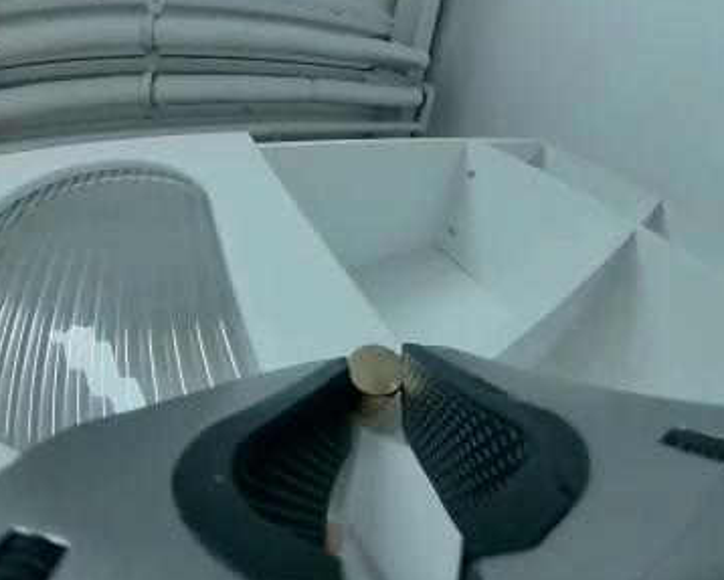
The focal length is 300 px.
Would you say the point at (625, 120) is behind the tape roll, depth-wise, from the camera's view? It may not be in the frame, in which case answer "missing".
missing
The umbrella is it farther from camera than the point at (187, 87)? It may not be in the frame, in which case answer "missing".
missing
